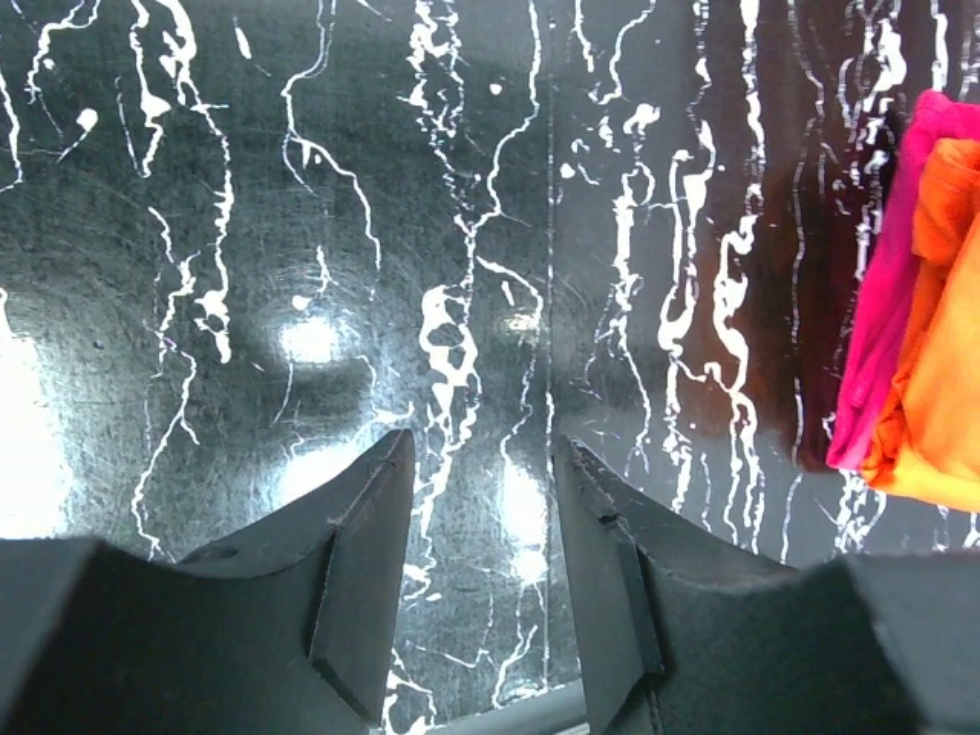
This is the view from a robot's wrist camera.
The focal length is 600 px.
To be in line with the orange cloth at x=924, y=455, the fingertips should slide 24.6 cm to the right.
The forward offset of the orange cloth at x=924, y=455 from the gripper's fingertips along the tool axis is 10.1 cm.
